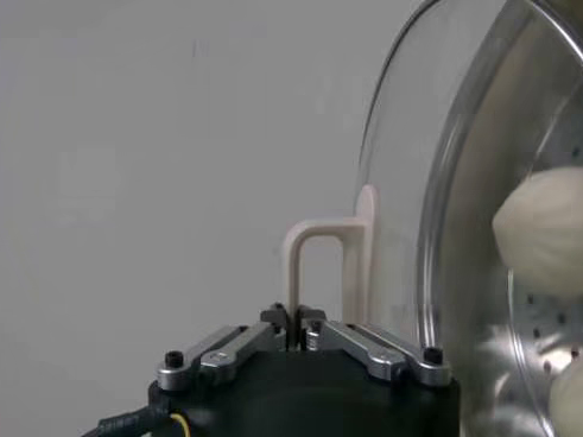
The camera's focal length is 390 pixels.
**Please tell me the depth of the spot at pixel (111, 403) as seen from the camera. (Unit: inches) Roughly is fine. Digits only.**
19

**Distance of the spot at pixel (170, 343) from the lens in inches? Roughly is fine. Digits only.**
19

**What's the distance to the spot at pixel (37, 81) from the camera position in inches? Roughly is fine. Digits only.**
18

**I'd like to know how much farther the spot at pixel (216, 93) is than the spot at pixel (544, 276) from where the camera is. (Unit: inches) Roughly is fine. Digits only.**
9

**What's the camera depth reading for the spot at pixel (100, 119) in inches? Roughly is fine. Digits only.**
19

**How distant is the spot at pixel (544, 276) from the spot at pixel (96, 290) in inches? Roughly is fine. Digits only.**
18

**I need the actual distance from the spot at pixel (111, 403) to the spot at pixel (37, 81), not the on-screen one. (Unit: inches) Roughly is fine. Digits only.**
16

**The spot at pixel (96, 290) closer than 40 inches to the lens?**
yes

